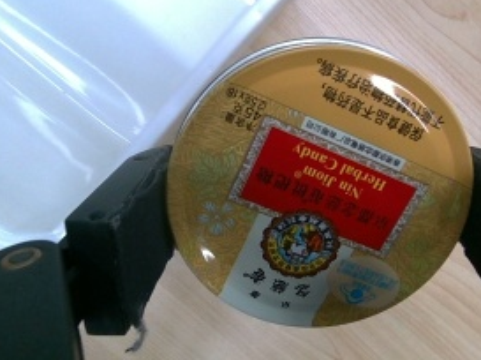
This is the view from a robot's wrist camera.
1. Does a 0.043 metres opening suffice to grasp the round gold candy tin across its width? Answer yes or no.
no
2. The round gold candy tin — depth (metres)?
0.080 metres
